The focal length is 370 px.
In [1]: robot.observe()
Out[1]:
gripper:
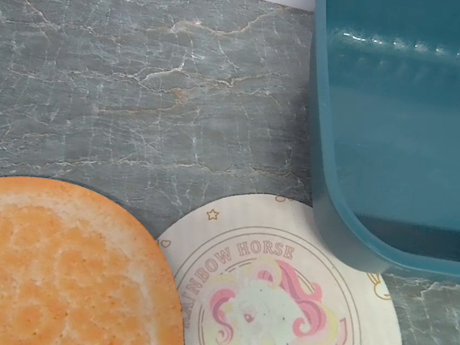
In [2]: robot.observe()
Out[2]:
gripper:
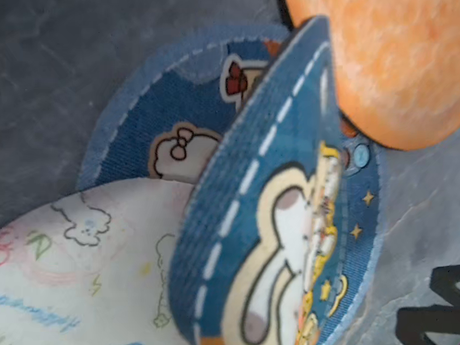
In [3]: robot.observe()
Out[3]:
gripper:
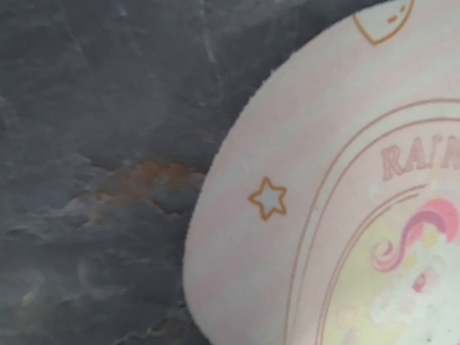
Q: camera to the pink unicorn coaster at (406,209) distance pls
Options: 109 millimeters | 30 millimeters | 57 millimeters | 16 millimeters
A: 109 millimeters
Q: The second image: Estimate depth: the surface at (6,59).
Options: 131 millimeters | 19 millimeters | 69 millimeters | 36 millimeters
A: 131 millimeters
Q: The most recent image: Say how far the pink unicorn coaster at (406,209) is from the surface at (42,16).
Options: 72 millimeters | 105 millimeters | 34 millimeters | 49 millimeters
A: 105 millimeters
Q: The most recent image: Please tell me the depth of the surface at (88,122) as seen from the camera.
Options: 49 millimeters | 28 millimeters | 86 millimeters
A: 86 millimeters
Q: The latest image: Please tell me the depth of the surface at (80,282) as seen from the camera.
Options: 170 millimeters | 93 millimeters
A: 93 millimeters
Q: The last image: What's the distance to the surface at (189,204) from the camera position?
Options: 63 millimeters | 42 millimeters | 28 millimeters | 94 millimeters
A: 94 millimeters
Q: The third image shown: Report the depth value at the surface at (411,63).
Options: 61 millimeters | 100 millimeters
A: 100 millimeters
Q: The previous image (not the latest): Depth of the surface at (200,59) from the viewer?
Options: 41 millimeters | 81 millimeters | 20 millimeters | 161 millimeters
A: 161 millimeters
